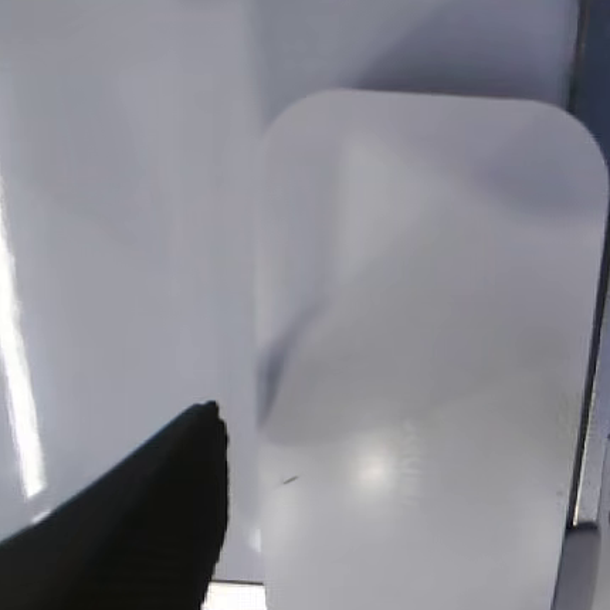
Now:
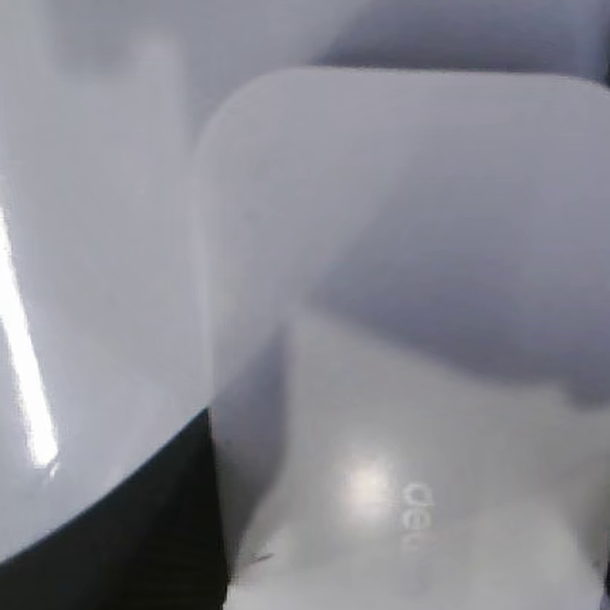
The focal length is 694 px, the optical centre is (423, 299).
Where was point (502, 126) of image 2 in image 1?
[481, 131]
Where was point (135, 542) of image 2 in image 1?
on the gripper
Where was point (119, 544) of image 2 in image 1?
on the gripper
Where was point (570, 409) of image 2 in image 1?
[530, 352]
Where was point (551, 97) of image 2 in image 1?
[517, 111]
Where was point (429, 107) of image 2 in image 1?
[428, 115]
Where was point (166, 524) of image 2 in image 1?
on the gripper
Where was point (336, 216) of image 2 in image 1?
[356, 193]
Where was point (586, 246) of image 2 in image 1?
[543, 223]
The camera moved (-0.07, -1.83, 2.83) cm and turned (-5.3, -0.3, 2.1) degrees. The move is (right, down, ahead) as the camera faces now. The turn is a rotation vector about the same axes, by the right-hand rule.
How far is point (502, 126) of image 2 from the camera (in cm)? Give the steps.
In image 1: (481, 131)
Lens distortion: small
With the camera's turn undone = (481, 131) rotated by (5.3, 0.3, -2.1) degrees = (479, 59)
Disparity in y = 59 - 126 = -67 px
Pixels from centre = 59 - 299 = -240 px
Depth = (focal length * move down - pixels from centre * move ahead) / disparity = (694 * (-1.83) - (-240) * 2.83) / (-67) = (-1270.02 - (-679.2)) / (-67) = -590.82 / (-67) = 8.8 cm
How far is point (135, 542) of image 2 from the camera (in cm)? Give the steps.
In image 1: it moves with the camera, so can't triangulate
Estimated depth: about 7.7 cm
